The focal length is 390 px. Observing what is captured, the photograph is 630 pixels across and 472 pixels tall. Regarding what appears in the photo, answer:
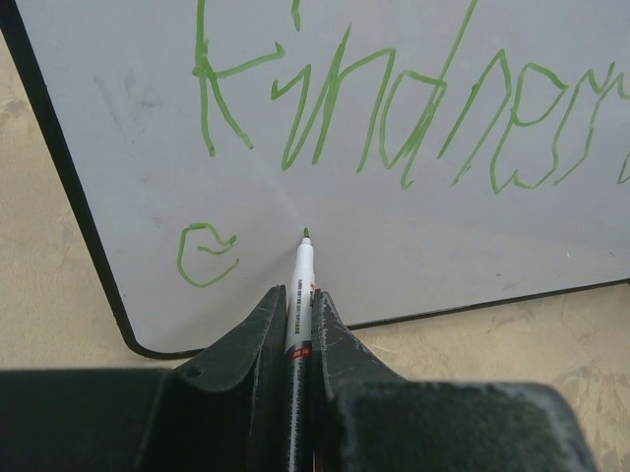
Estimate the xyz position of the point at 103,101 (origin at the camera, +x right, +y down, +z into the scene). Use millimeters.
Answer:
(-67, -43, 118)

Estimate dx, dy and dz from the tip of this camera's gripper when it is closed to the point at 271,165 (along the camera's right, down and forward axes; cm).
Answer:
(-1.2, -5.3, 0.3)

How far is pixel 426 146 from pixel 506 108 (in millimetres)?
37

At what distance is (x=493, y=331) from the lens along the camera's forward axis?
31.6 centimetres

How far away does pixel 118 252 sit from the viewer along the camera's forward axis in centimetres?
16.0

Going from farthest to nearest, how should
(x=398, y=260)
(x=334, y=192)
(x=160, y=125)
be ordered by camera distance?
(x=398, y=260)
(x=334, y=192)
(x=160, y=125)

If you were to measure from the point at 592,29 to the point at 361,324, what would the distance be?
7.81 inches

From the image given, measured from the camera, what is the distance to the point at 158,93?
0.121m

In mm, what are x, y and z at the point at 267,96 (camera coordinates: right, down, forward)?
(-19, -49, 131)

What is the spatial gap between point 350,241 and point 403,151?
54mm

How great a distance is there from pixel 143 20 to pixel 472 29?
0.356 ft

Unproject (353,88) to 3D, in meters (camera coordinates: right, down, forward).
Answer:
(0.012, -0.055, 0.138)

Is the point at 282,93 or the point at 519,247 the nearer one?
the point at 282,93

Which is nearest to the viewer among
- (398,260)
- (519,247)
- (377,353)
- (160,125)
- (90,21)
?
(90,21)

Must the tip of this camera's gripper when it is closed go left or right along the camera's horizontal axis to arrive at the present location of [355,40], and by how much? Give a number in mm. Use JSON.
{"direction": "right", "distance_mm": 20}

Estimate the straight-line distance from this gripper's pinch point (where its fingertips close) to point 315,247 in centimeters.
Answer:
5.0

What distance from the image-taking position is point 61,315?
0.228m

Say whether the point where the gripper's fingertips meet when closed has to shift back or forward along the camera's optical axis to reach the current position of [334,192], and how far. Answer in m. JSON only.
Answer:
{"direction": "forward", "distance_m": 0.023}

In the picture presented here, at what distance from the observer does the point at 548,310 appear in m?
0.348

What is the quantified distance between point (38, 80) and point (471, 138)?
160 mm

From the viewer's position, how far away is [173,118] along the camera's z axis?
0.128m

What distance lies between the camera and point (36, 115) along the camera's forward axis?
11.6 centimetres

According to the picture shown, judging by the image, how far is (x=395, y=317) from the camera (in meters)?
0.268

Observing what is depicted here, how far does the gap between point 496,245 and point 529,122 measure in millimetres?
87

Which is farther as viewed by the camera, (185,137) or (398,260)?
(398,260)

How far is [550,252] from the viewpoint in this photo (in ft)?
0.861

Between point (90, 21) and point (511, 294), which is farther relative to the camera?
point (511, 294)
